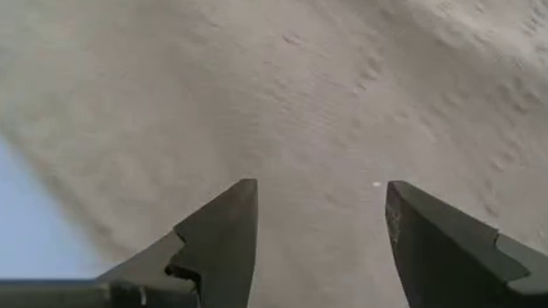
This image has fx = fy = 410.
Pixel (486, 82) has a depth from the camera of 7 in.
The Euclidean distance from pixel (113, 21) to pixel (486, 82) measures 6 in.
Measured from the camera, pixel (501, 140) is 7 in away.
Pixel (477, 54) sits 6 in from the camera.
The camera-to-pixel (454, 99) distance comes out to 7 in.
